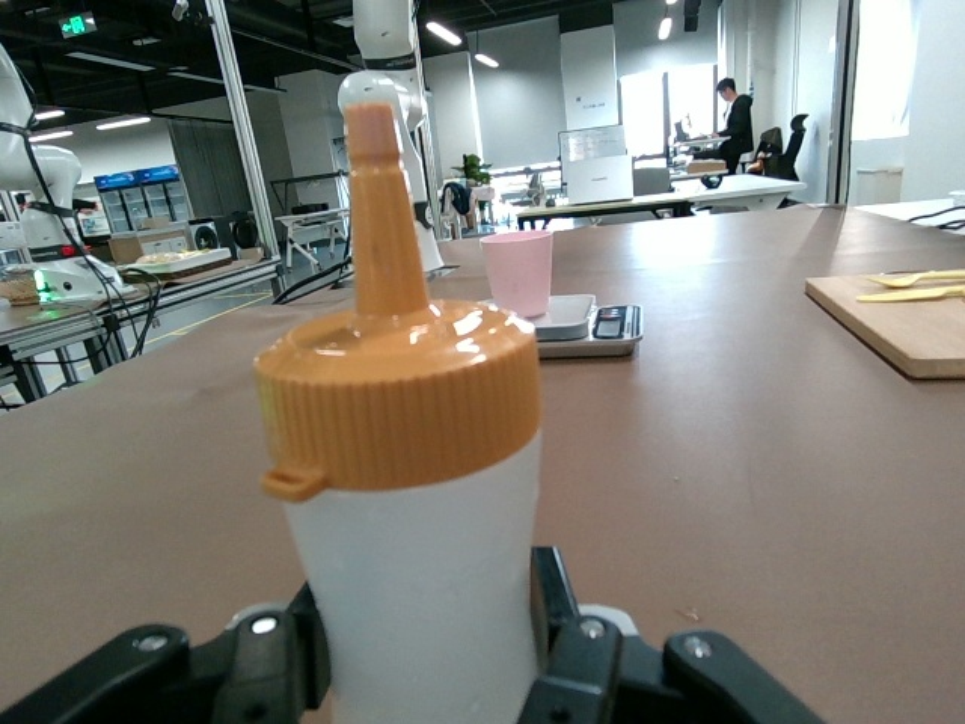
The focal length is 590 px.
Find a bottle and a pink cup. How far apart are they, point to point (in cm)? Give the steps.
Bottle: at (400, 400), depth ~ 9.3 cm
Pink cup: at (517, 257), depth ~ 58.4 cm
Difference in the image plane ~ 12.2 cm
Depth difference = 58.4 - 9.3 = 49.1 cm
Straight-line distance = sqrt(difference in the image plane**2 + depth difference**2) = sqrt(12.2**2 + 49.1**2) = 50.6 cm
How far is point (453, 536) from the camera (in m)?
0.104
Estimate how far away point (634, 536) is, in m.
0.301
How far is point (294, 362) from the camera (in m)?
0.100
